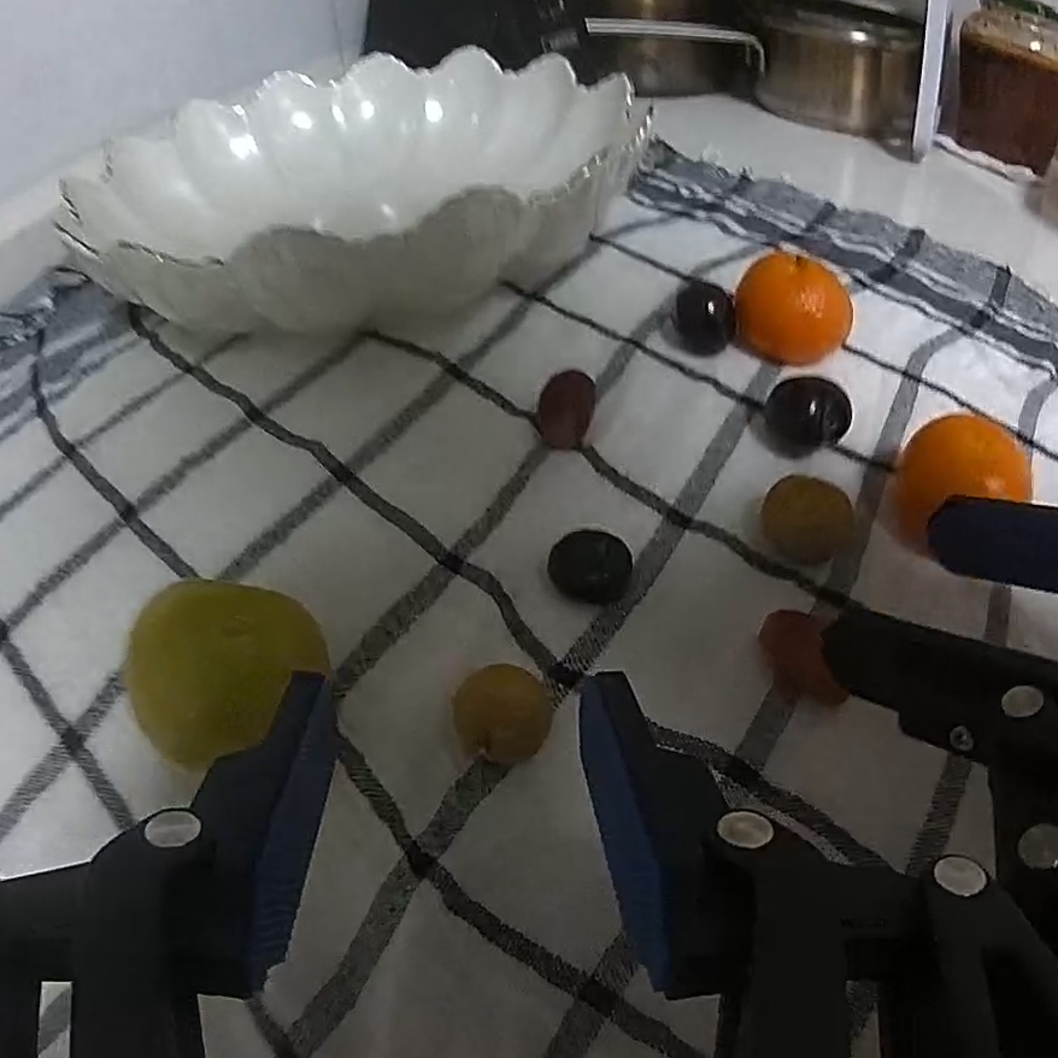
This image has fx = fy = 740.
Which direction should the small yellow-brown fruit near (500, 712) be nudged, left or right, to bring it sideways toward the yellow-green pear in the picture? Answer in JSON.
Answer:
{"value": "left"}
If the camera moved only as far as the small yellow-brown fruit near (500, 712) is away, would it still fall short of the sauce jar? Answer in JSON.
Answer:
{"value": "yes"}
Is the horizontal gap from the yellow-green pear to the right edge bigger than half the image width? Answer in JSON.
Answer:
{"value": "yes"}
Drag the sauce jar horizontally toward the nearest side edge of the frame. Which of its sides is at the front, left or right? Answer in JSON.
Answer:
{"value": "right"}
If the small yellow-brown fruit near (500, 712) should be pushed toward the sauce jar, do the fingers go on its right or left side in the camera image? Answer in JSON.
Answer:
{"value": "left"}
If they were exactly equal in size, which would fill less of the frame: the yellow-green pear or the sauce jar? Answer in JSON.
Answer:
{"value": "the sauce jar"}
